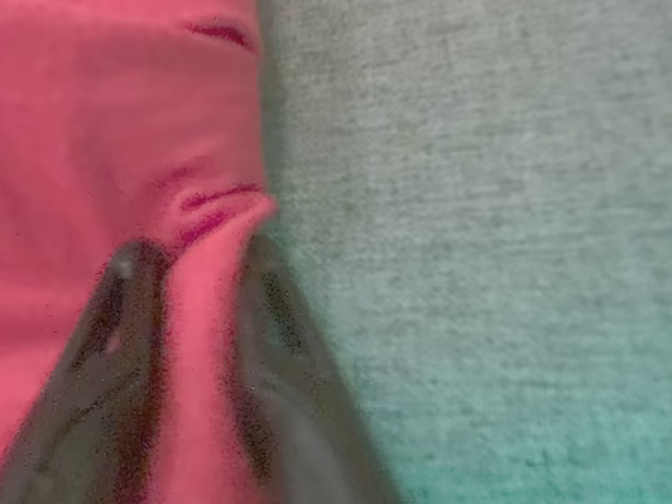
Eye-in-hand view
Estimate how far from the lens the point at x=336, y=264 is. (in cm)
roughly 10.4 cm
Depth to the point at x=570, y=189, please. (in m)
roughly 0.103 m
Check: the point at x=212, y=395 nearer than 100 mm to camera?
yes
